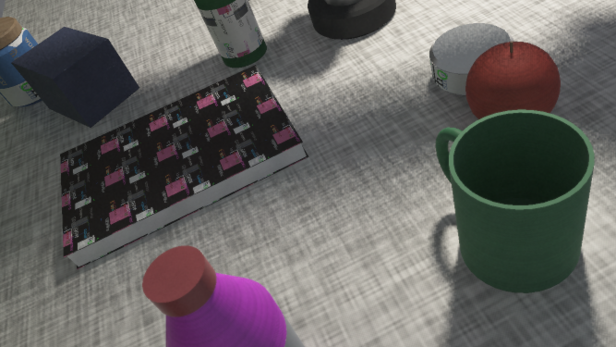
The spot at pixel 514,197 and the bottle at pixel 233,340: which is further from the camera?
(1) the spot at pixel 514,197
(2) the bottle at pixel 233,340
(1) the spot at pixel 514,197
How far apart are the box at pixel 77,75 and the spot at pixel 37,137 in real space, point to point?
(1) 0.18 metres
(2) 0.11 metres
(2) 0.11 metres
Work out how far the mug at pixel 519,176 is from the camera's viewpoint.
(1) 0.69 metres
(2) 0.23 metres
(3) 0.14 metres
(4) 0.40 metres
(4) 0.40 metres
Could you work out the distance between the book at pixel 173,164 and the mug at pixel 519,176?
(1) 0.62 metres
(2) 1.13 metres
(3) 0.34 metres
(3) 0.34 metres
